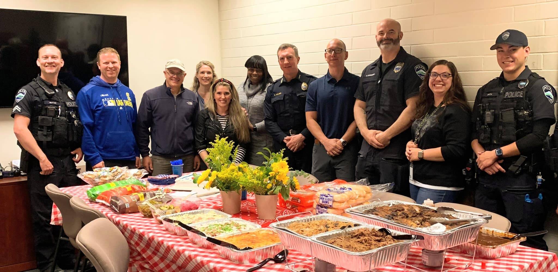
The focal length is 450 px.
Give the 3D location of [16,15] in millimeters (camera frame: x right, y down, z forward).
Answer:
(-2629, -1209, 4512)

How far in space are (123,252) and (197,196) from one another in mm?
766

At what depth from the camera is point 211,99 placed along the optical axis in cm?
432

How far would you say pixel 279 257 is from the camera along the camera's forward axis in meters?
1.72

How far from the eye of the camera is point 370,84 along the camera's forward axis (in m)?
3.91

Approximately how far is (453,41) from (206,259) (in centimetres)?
295

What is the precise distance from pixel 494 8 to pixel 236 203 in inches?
102

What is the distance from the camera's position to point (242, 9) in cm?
589

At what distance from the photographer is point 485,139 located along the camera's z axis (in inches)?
125

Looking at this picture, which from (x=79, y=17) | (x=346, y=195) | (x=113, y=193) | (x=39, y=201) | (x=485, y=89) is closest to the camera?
(x=346, y=195)

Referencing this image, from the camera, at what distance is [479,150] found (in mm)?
3227

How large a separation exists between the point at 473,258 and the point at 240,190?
3.82 ft

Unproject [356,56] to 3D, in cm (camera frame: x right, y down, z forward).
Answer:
(78, -81, 455)

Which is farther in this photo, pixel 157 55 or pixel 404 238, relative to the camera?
pixel 157 55

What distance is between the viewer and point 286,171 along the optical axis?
2.23 m

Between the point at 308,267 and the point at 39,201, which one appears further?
the point at 39,201

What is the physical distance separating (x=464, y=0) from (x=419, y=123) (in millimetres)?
1112

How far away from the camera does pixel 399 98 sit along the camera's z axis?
3.75m

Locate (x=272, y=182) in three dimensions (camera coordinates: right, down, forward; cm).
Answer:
(-3, 23, 227)

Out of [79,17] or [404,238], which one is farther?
[79,17]

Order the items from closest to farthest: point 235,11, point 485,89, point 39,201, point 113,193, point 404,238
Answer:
1. point 404,238
2. point 113,193
3. point 485,89
4. point 39,201
5. point 235,11

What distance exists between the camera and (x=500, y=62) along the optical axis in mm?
3135

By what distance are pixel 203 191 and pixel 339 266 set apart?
56.9 inches
